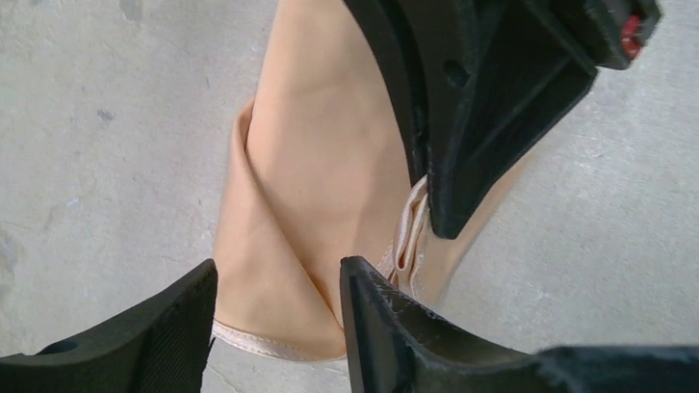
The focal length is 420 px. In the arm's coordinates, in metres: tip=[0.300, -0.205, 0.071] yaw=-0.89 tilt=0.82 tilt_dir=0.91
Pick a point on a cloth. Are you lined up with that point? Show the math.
Cloth: pixel (322, 205)
Going straight down, the gripper lands at: (314, 244)
Offset right in the picture: about 0.003 m
Offset up in the picture: about 0.018 m
Picture right, in the arm's axes = (cos(yaw), sin(yaw)) = (cos(-0.89), sin(-0.89)) = (0.629, -0.777)
Picture up, in the arm's axes = (-sin(yaw), cos(yaw)) = (0.777, 0.629)
Move = offset right * picture right + offset up * picture up = 0.003 * (0.629, -0.777) + 0.018 * (0.777, 0.629) = (0.016, 0.009) m
New position = tip + move = (0.300, -0.205) + (0.016, 0.009) = (0.316, -0.196) m
Length of the move = sqrt(0.016^2 + 0.009^2) = 0.018 m
Lined up (within 0.02 m)? 0.018 < 0.02, so yes
